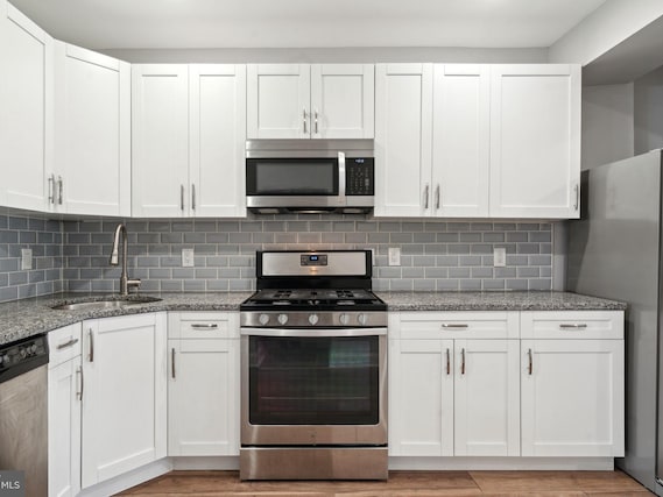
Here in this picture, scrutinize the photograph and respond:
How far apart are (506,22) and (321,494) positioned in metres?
2.86

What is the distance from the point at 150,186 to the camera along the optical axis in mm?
2560

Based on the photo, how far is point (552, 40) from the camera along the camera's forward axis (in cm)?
288

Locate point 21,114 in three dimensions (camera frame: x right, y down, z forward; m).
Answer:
(-1.43, -0.62, 1.95)

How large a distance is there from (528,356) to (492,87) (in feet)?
5.15

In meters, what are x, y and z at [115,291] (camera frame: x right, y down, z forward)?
(-1.46, 0.29, 2.88)

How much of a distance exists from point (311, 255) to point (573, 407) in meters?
1.72

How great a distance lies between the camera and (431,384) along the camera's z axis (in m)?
2.34

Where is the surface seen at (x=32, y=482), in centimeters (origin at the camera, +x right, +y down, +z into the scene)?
(-114, 89, 162)

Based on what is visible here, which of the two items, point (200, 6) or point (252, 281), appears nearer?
point (200, 6)

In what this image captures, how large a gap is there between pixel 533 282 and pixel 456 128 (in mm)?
1201

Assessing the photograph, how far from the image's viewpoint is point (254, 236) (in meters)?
2.92

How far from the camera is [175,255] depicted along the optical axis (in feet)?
9.51

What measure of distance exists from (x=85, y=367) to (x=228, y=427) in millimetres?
792

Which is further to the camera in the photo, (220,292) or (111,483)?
(220,292)

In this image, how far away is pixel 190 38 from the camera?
277 cm

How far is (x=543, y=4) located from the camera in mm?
2450

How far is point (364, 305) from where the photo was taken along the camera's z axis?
7.59 feet

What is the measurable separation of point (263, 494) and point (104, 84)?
2382mm

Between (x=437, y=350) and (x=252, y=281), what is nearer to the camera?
(x=437, y=350)

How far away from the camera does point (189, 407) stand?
2.31 m
